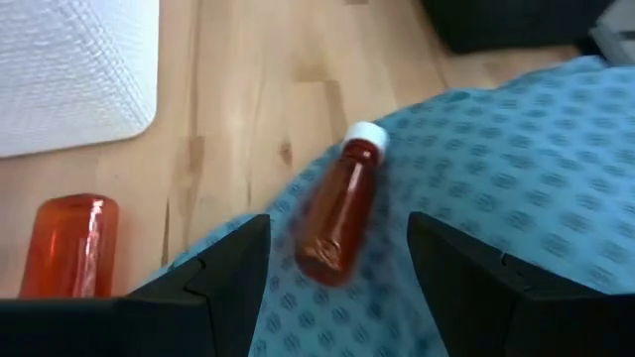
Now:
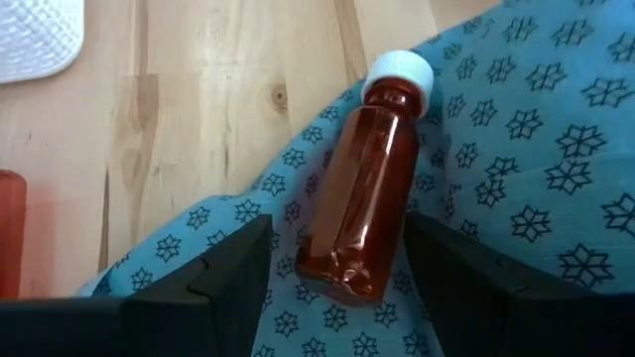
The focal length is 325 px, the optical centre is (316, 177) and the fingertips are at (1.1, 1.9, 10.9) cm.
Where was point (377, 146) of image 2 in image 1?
[348, 182]
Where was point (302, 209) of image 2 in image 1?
[299, 224]
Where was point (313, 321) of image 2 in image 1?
[305, 299]
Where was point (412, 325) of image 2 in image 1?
[371, 300]
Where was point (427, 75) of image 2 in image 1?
[383, 139]
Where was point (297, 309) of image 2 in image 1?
[295, 291]
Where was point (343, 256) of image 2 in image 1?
[325, 252]
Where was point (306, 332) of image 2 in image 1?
[301, 306]
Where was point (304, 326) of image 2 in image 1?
[300, 302]
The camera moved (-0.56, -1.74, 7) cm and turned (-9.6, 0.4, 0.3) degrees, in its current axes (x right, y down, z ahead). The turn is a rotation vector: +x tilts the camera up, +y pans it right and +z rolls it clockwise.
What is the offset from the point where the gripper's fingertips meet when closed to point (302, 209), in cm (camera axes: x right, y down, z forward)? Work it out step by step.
Match in image 1: (299, 224)
Lens distortion: small
Without the rotation = (299, 224) rotated by (9.6, -0.4, -0.3) degrees = (297, 169)
Parallax in y = 169 - 209 = -40 px
Pixels from centre = 169 - 177 = -8 px
Depth = (focal length * move down - pixels from centre * move ahead) / parallax = (325 * (-1.74) - (-8) * 7) / (-40) = (-565.5 - (-56)) / (-40) = -509.5 / (-40) = 12.7 cm
Right of the camera = (x - centre x) * depth / focal length = (302 - 316) * 12.7 / 325 = -0.5 cm
Down from the camera = (y - centre y) * depth / focal length = (209 - 177) * 12.7 / 325 = 1.3 cm
Offset = (right, down, depth) - fingertips = (-0.5, 1.3, 12.7) - (1.1, 1.9, 10.9) = (-1.6, -0.6, 1.8) cm
Between the fingers? no
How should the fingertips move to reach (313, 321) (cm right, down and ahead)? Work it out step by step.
Match in image 1: (305, 299)
Lens distortion: small
Without the rotation = (305, 299) rotated by (9.6, -0.4, -0.3) degrees = (304, 240)
Parallax in y = 240 - 321 = -81 px
Pixels from centre = 240 - 177 = 63 px
Depth = (focal length * move down - pixels from centre * move ahead) / parallax = (325 * (-1.74) - 63 * 7) / (-81) = (-565.5 - 441) / (-81) = -1006.5 / (-81) = 12.4 cm
Right of the camera = (x - centre x) * depth / focal length = (313 - 316) * 12.4 / 325 = -0.1 cm
Down from the camera = (y - centre y) * depth / focal length = (321 - 177) * 12.4 / 325 = 5.5 cm
Offset = (right, down, depth) - fingertips = (-0.1, 5.5, 12.4) - (1.1, 1.9, 10.9) = (-1.2, 3.6, 1.5) cm
Between the fingers? no
